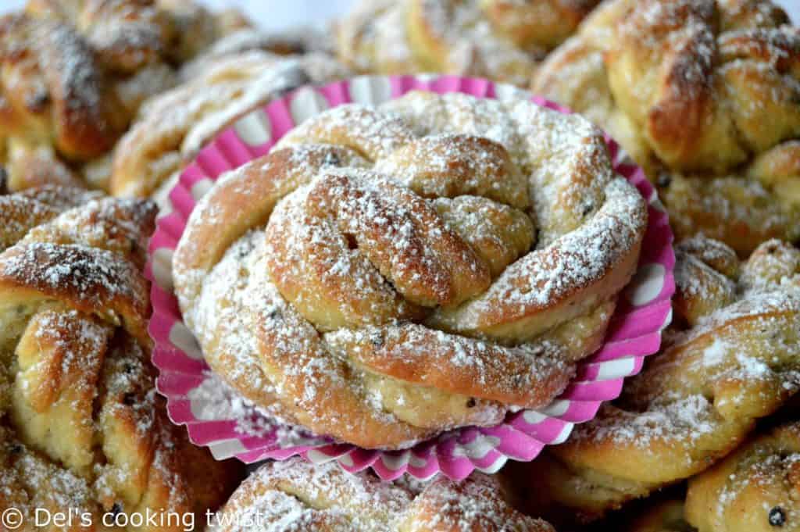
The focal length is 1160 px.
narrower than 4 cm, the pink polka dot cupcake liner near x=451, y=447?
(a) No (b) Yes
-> a
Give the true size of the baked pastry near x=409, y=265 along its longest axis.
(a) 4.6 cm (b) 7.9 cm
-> b
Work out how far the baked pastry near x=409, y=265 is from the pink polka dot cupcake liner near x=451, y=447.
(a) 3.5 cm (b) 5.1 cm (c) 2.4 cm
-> a
